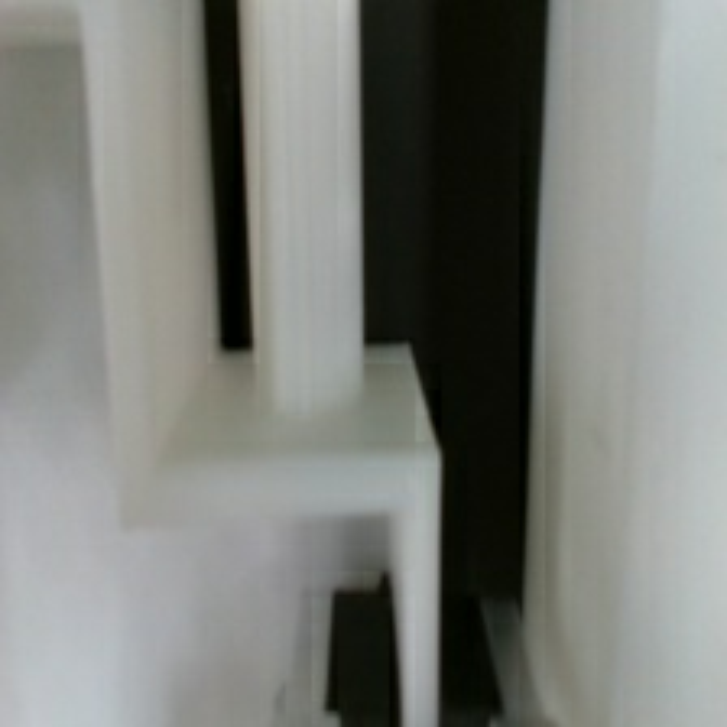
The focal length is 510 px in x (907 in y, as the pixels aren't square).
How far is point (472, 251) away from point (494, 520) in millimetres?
21

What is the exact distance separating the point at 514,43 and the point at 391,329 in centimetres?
2.5

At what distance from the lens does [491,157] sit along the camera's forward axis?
6.6 cm

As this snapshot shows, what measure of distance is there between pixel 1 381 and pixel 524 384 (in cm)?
6.9

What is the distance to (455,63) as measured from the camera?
2.52 inches

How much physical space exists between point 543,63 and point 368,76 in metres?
0.022

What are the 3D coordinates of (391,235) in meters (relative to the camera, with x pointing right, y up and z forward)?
(0.003, 0.009, 0.066)

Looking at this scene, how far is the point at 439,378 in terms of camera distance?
0.069m

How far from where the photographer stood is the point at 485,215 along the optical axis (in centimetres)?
6.7

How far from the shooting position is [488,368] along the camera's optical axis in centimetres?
6.9

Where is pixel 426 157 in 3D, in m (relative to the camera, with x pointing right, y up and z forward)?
(0.007, 0.014, 0.065)

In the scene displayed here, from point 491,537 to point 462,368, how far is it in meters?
0.014

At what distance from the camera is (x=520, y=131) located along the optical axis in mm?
65

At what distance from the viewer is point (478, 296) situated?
68 mm

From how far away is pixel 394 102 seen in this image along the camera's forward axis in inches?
2.53

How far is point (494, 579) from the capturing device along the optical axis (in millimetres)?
72

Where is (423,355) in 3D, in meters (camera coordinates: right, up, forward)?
(0.007, 0.000, 0.069)
